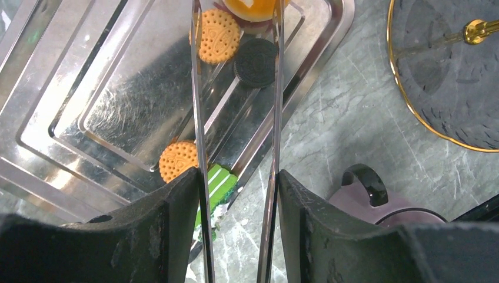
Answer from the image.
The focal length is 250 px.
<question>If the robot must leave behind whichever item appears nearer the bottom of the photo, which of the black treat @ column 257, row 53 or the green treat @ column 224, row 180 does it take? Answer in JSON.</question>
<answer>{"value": "the black treat"}</answer>
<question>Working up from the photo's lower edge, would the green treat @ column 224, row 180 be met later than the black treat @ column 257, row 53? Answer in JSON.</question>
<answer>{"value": "no"}</answer>
